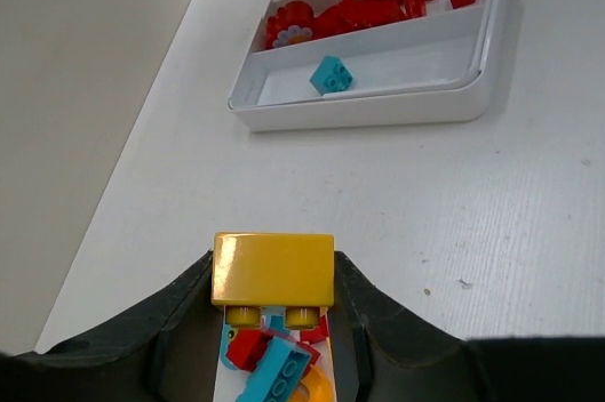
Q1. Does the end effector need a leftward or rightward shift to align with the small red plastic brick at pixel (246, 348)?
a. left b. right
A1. a

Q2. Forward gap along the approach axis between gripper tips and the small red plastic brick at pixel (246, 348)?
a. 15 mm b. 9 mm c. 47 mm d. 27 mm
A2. c

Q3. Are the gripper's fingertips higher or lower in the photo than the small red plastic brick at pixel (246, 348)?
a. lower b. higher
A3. b

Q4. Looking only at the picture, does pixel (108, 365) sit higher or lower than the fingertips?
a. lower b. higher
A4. a

